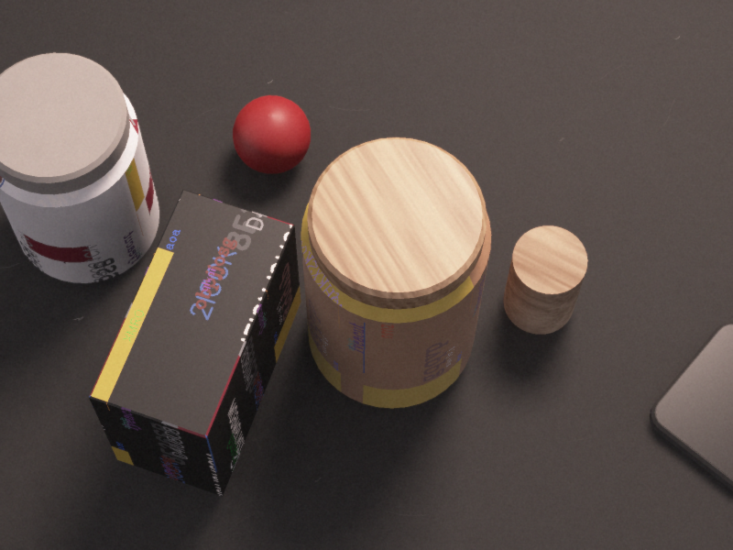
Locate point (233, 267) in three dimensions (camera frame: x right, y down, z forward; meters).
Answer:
(-0.059, -0.003, 0.697)

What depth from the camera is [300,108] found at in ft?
2.627

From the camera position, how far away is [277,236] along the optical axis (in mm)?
704

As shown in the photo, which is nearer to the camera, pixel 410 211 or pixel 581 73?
pixel 410 211

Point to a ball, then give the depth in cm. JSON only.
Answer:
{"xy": [271, 135], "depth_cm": 78.4}

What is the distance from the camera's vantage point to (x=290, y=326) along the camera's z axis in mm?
781

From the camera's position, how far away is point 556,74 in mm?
843

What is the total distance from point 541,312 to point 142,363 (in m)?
0.197

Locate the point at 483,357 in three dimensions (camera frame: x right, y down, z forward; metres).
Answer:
(0.057, 0.041, 0.777)

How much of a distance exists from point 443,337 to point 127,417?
141mm

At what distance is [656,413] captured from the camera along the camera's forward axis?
757 millimetres

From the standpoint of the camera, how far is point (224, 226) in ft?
2.314

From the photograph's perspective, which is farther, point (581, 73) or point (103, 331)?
point (581, 73)

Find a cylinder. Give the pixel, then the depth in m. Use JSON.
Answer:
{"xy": [544, 279], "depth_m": 0.739}

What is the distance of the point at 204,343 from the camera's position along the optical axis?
0.683 meters

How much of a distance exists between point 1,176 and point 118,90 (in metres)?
0.065

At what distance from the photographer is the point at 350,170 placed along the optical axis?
2.189 ft

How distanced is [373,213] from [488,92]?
202 mm

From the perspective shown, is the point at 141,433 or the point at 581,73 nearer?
the point at 141,433
